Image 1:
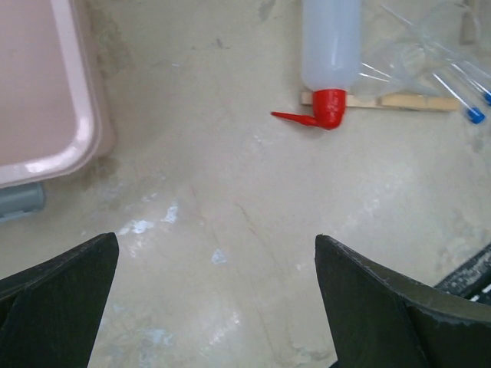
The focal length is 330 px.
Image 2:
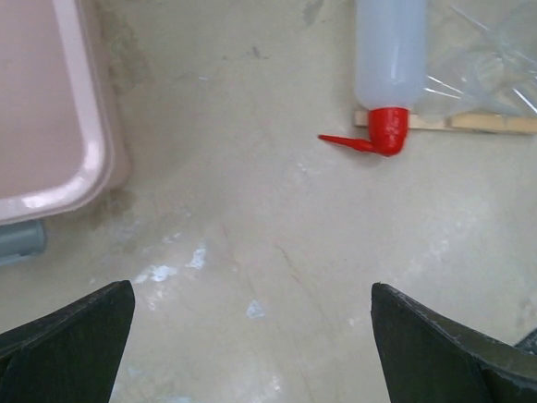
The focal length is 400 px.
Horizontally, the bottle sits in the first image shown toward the right.
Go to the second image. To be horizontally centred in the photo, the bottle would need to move left.
